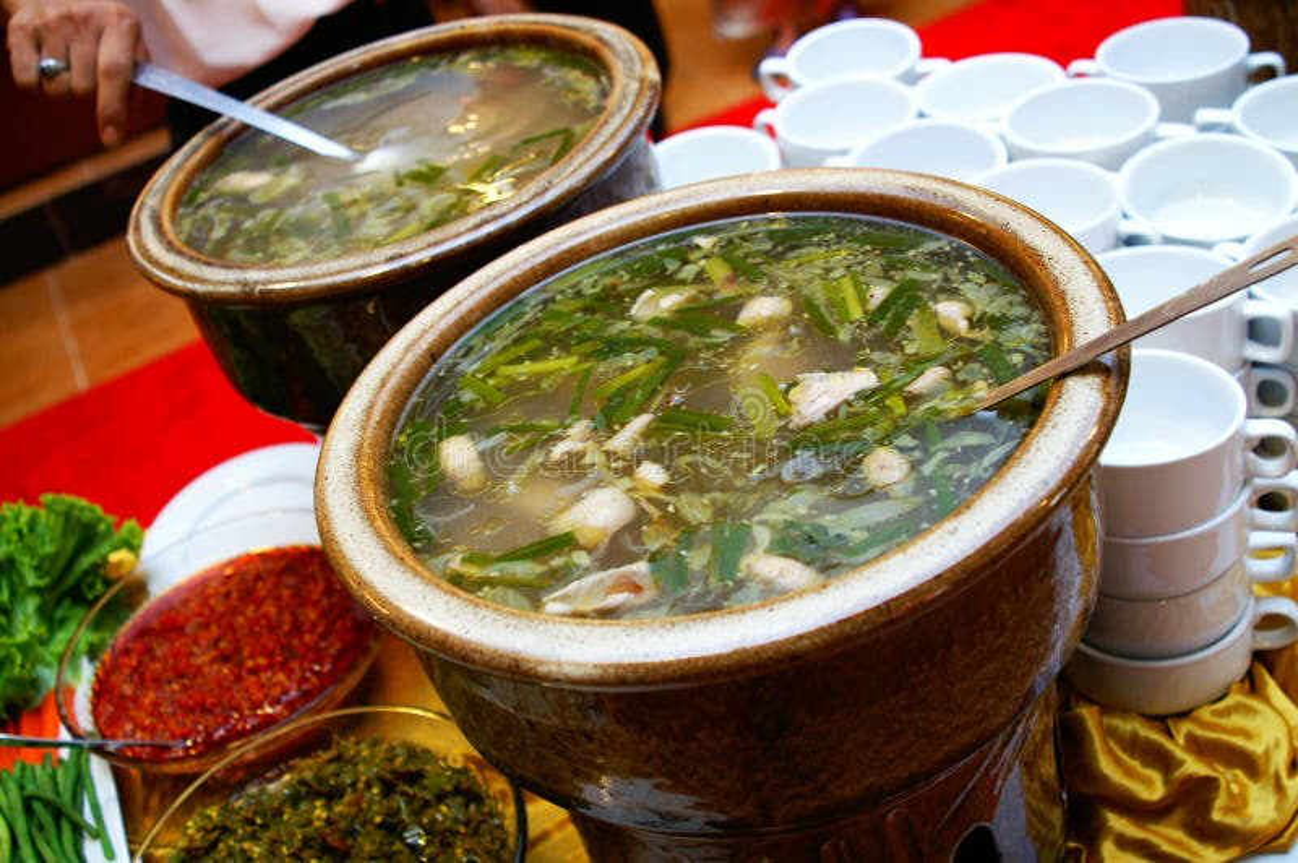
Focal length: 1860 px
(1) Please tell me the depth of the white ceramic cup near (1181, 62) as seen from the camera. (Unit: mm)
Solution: 1390 mm
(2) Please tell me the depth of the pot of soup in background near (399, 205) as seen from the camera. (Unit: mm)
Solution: 1161 mm
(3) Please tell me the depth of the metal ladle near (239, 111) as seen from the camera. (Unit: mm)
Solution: 1230 mm
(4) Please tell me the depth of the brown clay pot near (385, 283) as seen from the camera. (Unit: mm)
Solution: 1046 mm
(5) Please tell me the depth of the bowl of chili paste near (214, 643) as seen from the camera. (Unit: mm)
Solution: 1160 mm
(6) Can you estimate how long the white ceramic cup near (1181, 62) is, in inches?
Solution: 6.2 in
